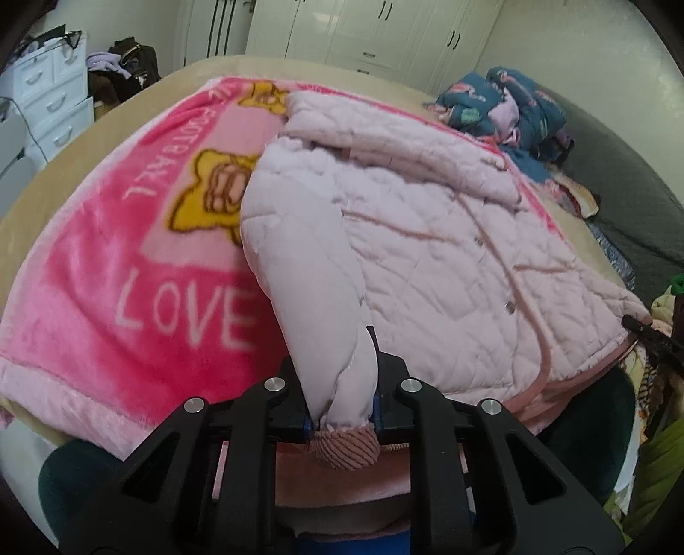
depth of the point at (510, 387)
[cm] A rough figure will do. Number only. 18
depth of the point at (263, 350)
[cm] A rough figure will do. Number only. 18
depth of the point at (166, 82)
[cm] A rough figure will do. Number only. 57
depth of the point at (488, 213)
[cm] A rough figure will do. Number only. 37
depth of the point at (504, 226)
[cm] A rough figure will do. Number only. 36
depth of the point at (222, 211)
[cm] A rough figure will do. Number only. 25
